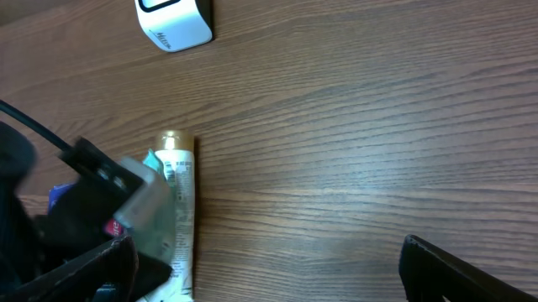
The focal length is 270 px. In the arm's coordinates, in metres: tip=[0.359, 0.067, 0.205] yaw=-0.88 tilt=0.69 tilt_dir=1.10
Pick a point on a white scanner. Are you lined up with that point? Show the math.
White scanner: at (174, 20)
Going straight down, the gripper lands at: (329, 220)
Gap right in the picture ~ -0.184 m
Gap up in the picture ~ 0.250 m
Picture right, in the arm's axes = (cos(yaw), sin(yaw)) = (cos(-0.88), sin(-0.88)) = (0.637, -0.771)
Picture up, in the arm's axes = (-sin(yaw), cos(yaw)) = (0.771, 0.637)
Move = gap right * picture right + gap up * picture up = -0.184 * (0.637, -0.771) + 0.250 * (0.771, 0.637) = (0.076, 0.301) m
Target = tip + move = (0.359, 0.067) + (0.076, 0.301) = (0.435, 0.368) m
Length of the move = sqrt(0.076**2 + 0.301**2) = 0.310 m
Lined up (within 0.02 m)? 0.310 >= 0.02, so no
